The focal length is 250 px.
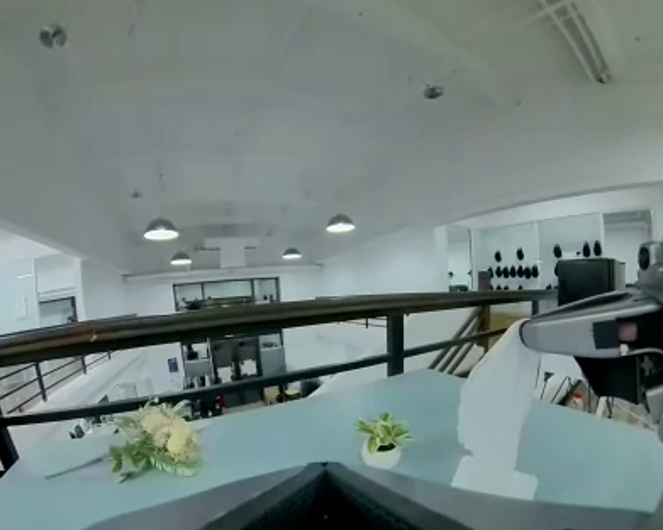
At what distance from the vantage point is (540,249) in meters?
4.088

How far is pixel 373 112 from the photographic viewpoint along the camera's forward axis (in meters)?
3.386

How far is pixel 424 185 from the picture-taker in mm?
4170

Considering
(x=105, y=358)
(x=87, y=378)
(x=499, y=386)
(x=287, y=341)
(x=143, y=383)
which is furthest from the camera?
(x=287, y=341)

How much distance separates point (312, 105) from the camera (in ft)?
10.412

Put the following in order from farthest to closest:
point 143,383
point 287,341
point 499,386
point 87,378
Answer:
point 287,341 → point 143,383 → point 87,378 → point 499,386

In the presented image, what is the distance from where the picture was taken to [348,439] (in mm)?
401

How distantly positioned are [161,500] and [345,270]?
6.131 meters

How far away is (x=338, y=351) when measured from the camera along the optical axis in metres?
5.734

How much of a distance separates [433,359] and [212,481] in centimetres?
312.2

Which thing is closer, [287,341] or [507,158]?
[507,158]

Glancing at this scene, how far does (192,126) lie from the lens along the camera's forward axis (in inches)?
119.82

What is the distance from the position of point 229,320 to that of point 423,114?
3.913 meters

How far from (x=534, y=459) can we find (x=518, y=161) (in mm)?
3699

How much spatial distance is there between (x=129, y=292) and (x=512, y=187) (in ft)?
25.013

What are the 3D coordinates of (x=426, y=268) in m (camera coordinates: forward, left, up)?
(4.557, -1.712, -0.020)

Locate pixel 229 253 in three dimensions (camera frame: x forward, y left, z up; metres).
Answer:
(5.985, 2.424, 0.350)

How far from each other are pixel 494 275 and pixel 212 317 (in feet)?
18.201

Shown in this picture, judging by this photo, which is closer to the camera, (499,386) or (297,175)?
(499,386)

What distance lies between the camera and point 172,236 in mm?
3472

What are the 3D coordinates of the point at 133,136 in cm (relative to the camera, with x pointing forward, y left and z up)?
(278.2, 247.2, 181.2)

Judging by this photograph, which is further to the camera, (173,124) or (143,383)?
(143,383)

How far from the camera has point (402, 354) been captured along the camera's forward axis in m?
0.910
